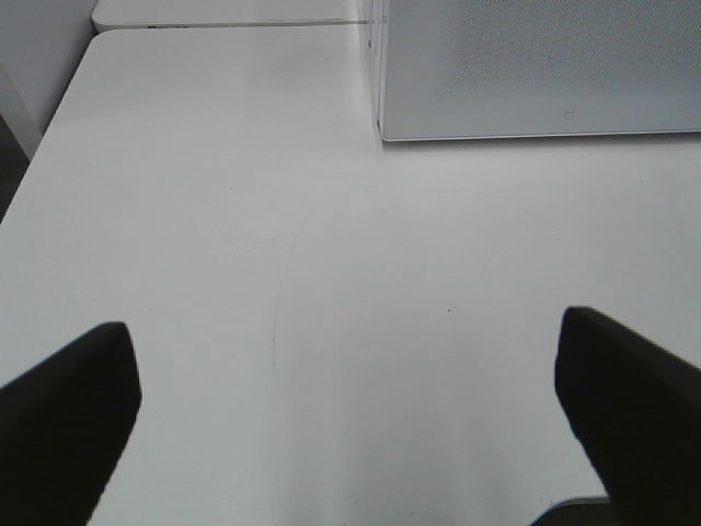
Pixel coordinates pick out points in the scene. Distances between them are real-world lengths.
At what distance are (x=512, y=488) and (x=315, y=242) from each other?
233 millimetres

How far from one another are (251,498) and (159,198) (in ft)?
0.916

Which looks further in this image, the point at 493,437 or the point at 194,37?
the point at 194,37

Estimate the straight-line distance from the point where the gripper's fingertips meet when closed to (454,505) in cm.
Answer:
24.9

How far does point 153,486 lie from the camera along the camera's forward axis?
1.099 feet

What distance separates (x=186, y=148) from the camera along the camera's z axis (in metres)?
0.540

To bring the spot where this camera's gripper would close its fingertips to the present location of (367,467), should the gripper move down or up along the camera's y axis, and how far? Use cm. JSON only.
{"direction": "down", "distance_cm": 11.1}

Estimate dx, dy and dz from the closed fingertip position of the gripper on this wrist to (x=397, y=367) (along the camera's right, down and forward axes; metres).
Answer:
(0.034, 0.059, 0.262)

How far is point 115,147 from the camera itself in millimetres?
544

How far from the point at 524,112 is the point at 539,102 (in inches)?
0.61

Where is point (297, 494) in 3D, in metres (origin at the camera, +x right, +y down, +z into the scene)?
(-0.031, 0.155, 0.330)

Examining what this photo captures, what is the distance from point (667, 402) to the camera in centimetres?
8.6

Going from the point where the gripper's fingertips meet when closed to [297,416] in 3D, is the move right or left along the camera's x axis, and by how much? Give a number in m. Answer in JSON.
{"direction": "left", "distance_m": 0.034}

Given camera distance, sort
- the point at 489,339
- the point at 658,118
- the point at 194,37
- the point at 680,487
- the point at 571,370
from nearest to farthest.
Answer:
1. the point at 680,487
2. the point at 571,370
3. the point at 489,339
4. the point at 658,118
5. the point at 194,37

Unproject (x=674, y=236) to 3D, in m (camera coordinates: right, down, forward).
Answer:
(0.272, -0.002, 0.456)

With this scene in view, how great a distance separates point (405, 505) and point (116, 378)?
0.264 m

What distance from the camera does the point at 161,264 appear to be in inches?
17.56

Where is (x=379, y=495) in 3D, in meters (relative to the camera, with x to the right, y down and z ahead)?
(0.019, 0.155, 0.329)

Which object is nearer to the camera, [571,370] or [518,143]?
[571,370]

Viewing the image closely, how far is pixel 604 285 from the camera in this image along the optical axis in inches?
16.76

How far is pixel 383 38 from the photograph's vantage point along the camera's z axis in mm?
453

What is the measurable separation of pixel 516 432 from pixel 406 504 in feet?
0.281

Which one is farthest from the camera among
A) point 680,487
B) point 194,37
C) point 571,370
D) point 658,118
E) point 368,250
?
point 194,37

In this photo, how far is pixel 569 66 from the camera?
1.528 ft

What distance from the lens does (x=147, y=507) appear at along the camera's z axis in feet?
1.073

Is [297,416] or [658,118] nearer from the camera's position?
[297,416]

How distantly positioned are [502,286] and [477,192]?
10.4cm
